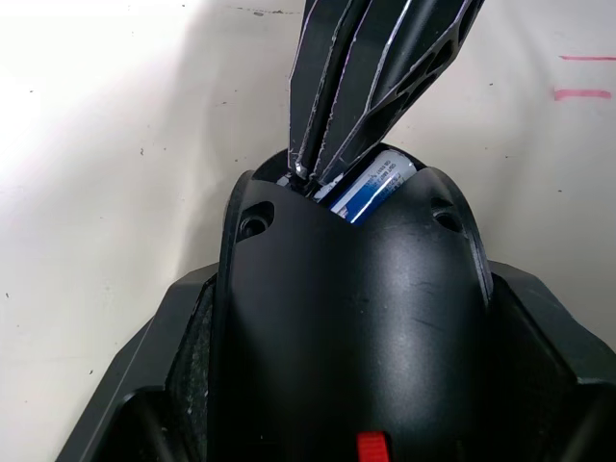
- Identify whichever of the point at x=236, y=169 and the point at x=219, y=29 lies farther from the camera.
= point at x=219, y=29
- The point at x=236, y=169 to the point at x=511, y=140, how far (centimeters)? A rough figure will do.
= 10
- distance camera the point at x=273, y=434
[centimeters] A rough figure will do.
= 7
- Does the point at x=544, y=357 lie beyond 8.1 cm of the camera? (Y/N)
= N
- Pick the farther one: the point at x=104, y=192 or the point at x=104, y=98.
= point at x=104, y=98
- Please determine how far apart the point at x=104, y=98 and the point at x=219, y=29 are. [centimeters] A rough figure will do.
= 6
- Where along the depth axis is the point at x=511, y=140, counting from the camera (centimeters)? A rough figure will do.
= 13
